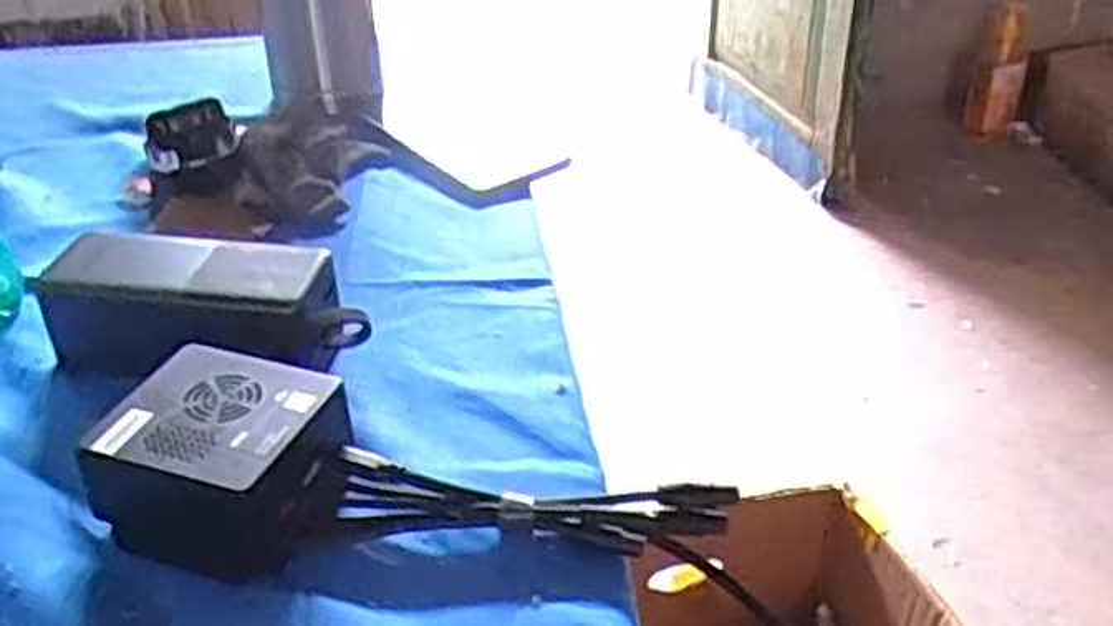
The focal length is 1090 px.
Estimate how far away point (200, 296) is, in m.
0.486
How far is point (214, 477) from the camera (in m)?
0.401
